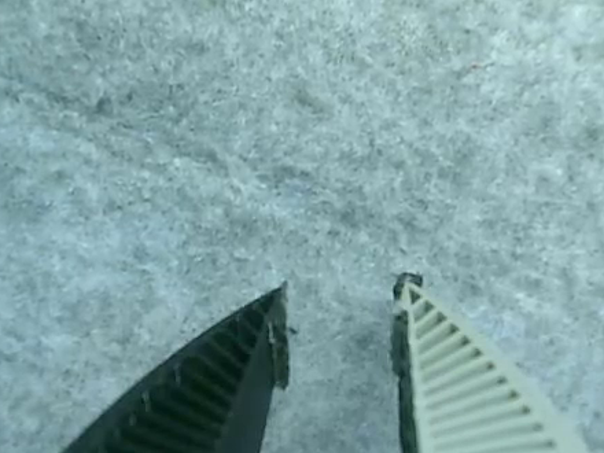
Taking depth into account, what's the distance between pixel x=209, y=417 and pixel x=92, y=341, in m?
Best guess: 0.056 m.
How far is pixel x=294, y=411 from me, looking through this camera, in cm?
Depth: 14.1 cm.
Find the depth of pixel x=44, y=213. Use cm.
The camera is 14.2 cm from pixel x=44, y=213.
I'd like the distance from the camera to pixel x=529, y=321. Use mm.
About 139 mm.
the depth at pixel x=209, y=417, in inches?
The depth is 3.8 in.
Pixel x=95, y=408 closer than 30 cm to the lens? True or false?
True.
